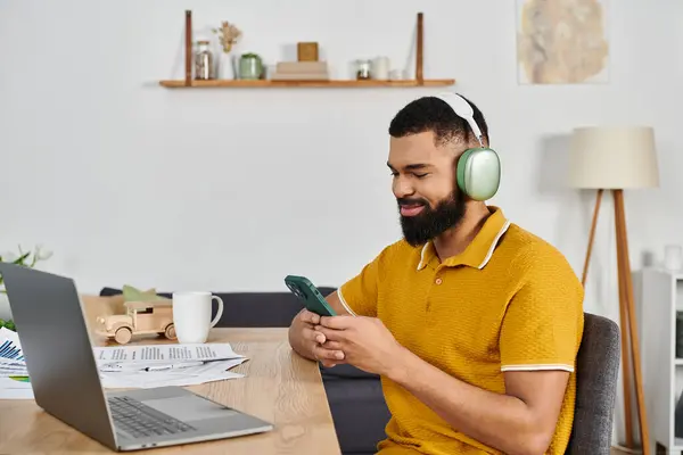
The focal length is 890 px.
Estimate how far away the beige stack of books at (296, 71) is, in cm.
363.3
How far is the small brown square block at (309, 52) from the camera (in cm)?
366.8
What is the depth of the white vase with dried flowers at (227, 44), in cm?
369.5
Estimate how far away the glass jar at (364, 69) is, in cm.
368.8
